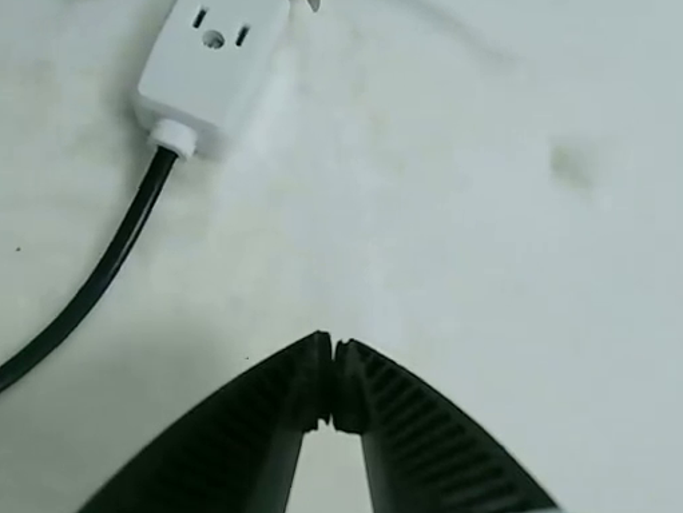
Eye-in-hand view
Answer this for the image: point (640, 142) closer to the camera than point (322, 485)? (Y/N)

N

What's the camera depth reading for point (402, 253) (millimetres)? Leave out the unit.

180

Estimate the true distance between point (640, 142) and point (142, 313). In millimetres, please. Leave out the unit.

177

What's the distance to point (499, 122) from the camera position (millimetres)? Leave out the unit.

203

For this image, is the camera closer to point (419, 477) or not, when compared with point (142, 313)? (Y/N)

Y

How far is point (440, 456) from where the picture was taken (millimetres)? Leave out the unit.

95

Q: distance between point (440, 456) and point (419, 477) (millimetres)? Leave out the unit.

7

